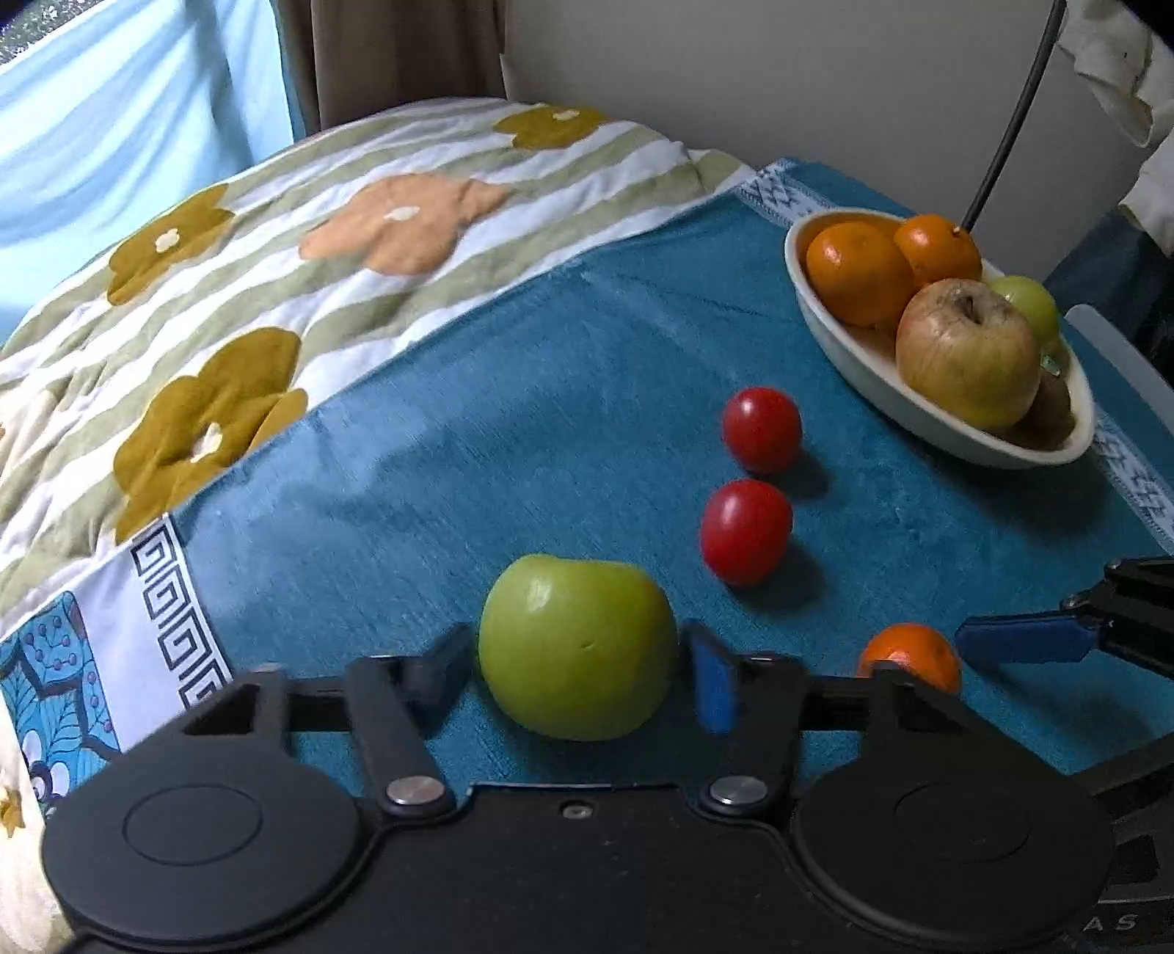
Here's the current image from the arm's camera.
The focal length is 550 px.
The green apple located at 577,643 appears at a camera distance of 11.7 cm.
As the crow flies, the pale brownish apple located at 968,352 to the green apple located at 577,643 is 18.9 cm.
The green apple located at 577,643 is roughly 4.8 cm across.
Looking at the bowl located at 862,356 and the small orange located at 915,647, the camera sits closer to the small orange.
The estimated depth of the pale brownish apple located at 968,352 from the camera is 17.1 cm.
